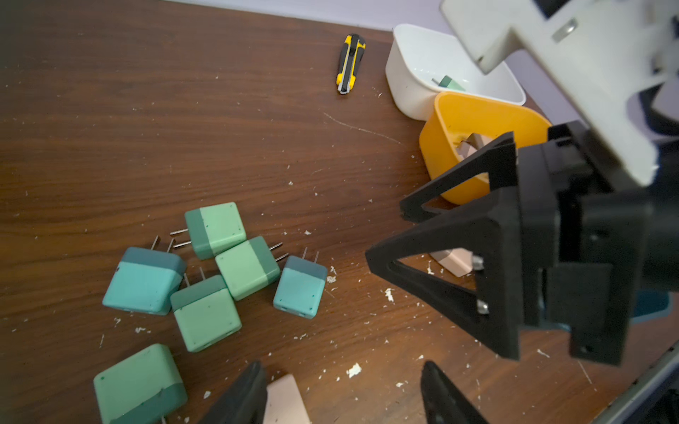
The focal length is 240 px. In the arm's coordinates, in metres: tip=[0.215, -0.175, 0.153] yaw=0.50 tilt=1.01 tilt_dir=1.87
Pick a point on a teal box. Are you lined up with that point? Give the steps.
Teal box: pixel (149, 271)
Going straight down, the gripper lands at: (293, 370)
Gap right in the picture ~ -0.126 m
Gap up in the picture ~ 0.066 m
Picture right, in the arm's axes = (cos(yaw), sin(yaw)) = (cos(0.50), sin(0.50)) = (0.878, 0.479)
Picture up, in the arm's axes = (-sin(yaw), cos(yaw)) = (-0.479, 0.878)
Move = gap right * picture right + gap up * picture up = -0.126 * (0.878, 0.479) + 0.066 * (-0.479, 0.878) = (-0.142, -0.002) m
Target = tip + move = (0.215, -0.175) + (-0.142, -0.002) = (0.073, -0.177) m
Distance to move = sqrt((-0.142)**2 + (-0.002)**2) = 0.142 m
Lined up (within 0.02 m)? 0.142 >= 0.02, so no
